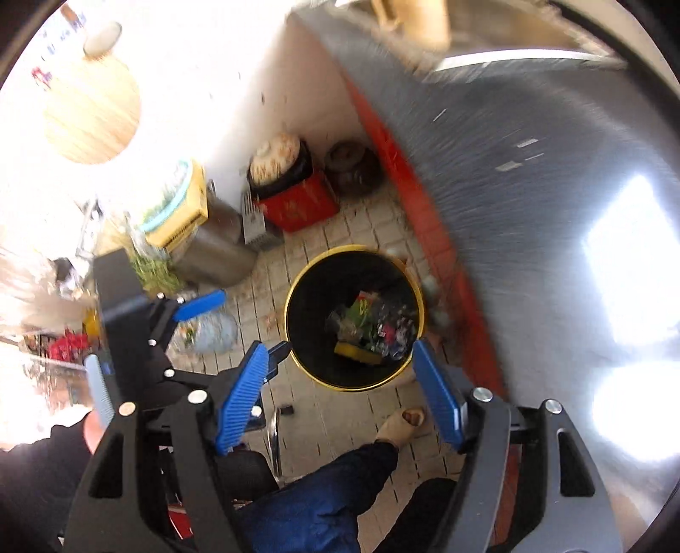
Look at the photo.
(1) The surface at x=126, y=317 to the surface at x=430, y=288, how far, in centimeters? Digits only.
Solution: 43.6
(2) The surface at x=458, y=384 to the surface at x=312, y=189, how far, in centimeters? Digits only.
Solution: 88.3
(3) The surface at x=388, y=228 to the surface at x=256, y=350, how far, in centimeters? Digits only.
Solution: 92.8
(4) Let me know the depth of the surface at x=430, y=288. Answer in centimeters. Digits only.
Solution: 44.2
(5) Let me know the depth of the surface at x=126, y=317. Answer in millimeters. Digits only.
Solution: 94
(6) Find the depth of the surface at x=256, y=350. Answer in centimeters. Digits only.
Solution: 10.7
